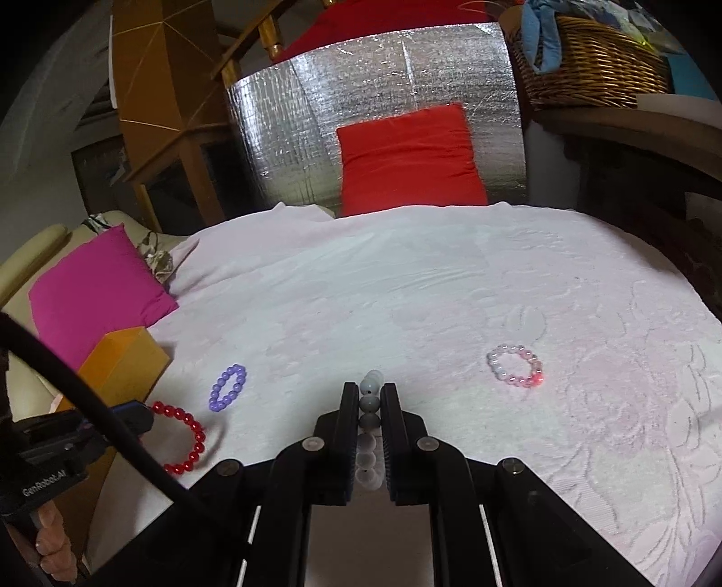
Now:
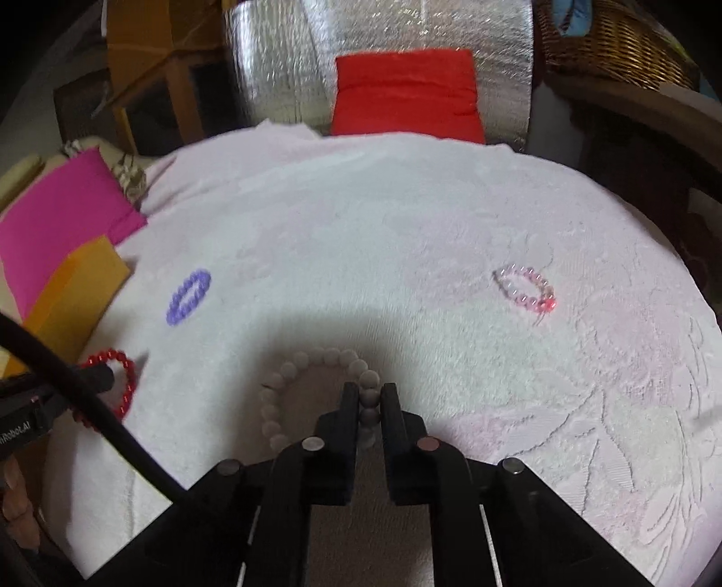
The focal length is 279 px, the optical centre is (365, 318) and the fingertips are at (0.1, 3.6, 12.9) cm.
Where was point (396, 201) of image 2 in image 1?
[401, 292]
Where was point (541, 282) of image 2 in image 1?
[531, 358]
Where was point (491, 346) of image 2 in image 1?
[481, 426]
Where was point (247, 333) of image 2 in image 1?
[281, 425]
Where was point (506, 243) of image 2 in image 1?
[501, 321]
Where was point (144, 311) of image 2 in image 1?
[188, 398]
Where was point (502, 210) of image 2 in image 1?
[498, 285]
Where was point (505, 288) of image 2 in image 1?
[496, 371]
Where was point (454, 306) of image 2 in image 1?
[450, 394]
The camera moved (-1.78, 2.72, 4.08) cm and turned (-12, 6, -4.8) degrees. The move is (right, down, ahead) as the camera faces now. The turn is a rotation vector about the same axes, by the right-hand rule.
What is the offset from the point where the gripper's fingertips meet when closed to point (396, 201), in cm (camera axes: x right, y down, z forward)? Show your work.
In image 1: (401, 292)
Lens distortion: too large to triangulate
Depth by eye ≈ 27.8 cm
Right of the camera ≈ 3.3 cm
Down from the camera ≈ -12.4 cm
From the fingertips = (right, down, depth) − fingertips = (3.3, -12.4, 27.8) − (0.1, 3.6, 12.9) = (3.2, -16.0, 14.9) cm
Is that point where the fingertips would close? no
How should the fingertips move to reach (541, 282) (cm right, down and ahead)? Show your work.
In image 1: (531, 358)
Lens distortion: too large to triangulate
Depth by eye ≈ 18.5 cm
Right of the camera ≈ 13.7 cm
Down from the camera ≈ -2.7 cm
From the fingertips = (right, down, depth) − fingertips = (13.7, -2.7, 18.5) − (0.1, 3.6, 12.9) = (13.6, -6.3, 5.6) cm
Is that point where the fingertips would close? no
